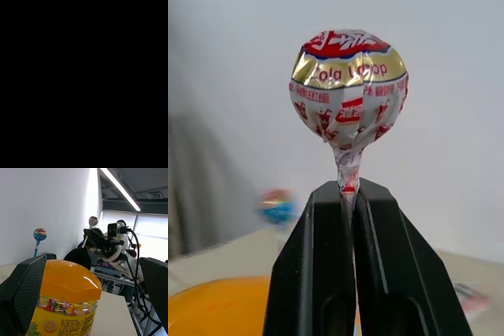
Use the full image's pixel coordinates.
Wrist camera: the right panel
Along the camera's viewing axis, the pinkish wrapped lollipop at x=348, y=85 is 3 inches out.
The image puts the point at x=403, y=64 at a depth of 4 inches.
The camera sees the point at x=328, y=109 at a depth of 3 inches.
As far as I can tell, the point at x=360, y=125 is 3 inches from the camera.
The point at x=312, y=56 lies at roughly 3 inches from the camera.
